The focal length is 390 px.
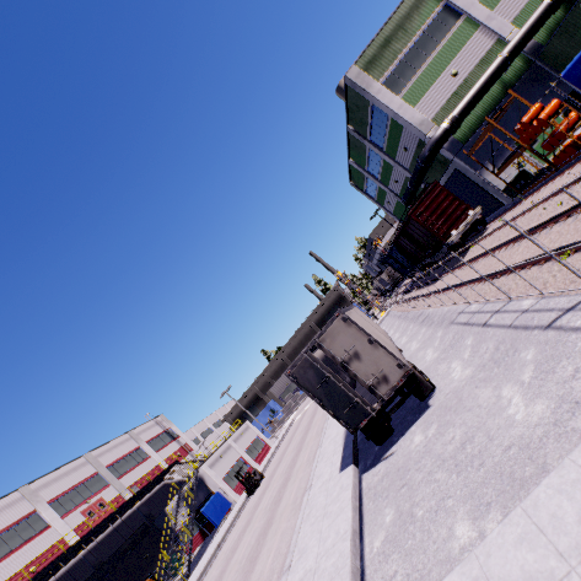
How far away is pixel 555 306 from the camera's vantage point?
8.69 metres

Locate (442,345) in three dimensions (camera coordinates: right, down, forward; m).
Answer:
(6.13, 2.31, 15.81)

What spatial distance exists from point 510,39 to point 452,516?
3257 cm

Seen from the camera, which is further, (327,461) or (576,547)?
(327,461)

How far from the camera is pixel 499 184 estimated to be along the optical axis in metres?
27.9

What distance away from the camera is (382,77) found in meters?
29.9

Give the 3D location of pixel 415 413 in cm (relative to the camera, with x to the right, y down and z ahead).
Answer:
(402, 401, 1243)

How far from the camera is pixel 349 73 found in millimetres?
30114

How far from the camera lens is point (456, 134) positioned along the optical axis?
1134 inches

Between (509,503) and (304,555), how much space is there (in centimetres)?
630

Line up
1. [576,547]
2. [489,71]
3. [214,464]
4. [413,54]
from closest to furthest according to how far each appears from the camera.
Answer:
[576,547] → [489,71] → [413,54] → [214,464]

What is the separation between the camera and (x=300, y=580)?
8.72 m

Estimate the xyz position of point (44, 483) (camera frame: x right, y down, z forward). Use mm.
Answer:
(-22102, 17450, 33781)

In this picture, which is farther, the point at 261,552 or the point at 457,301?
the point at 457,301

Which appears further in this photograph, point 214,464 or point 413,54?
point 214,464

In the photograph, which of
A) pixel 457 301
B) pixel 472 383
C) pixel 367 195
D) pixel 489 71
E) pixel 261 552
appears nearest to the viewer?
pixel 472 383

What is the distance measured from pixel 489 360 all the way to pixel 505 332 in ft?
2.80

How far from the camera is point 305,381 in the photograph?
1200cm

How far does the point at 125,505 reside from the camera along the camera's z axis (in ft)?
110

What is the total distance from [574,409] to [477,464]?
207 cm

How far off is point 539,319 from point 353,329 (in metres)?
4.81

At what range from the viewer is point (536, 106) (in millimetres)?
20484

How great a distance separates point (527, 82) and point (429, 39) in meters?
7.43
